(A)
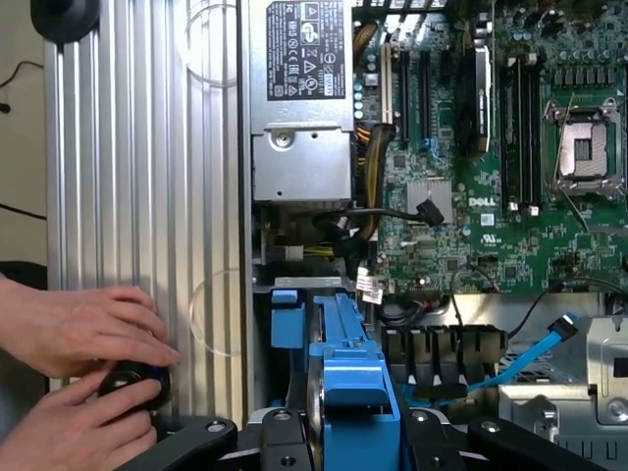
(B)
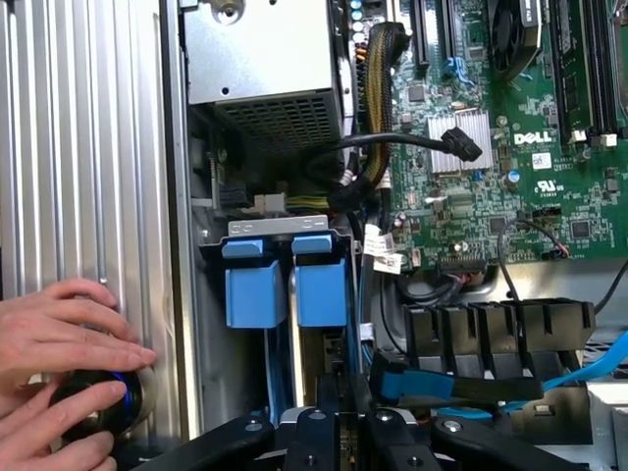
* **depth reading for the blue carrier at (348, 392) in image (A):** 98 mm.
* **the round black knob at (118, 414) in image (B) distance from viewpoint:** 306 mm.
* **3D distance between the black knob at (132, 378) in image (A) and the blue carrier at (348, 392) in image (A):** 347 mm.
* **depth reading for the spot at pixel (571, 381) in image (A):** 316 mm.
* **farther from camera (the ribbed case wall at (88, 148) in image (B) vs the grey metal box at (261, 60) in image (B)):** The ribbed case wall.
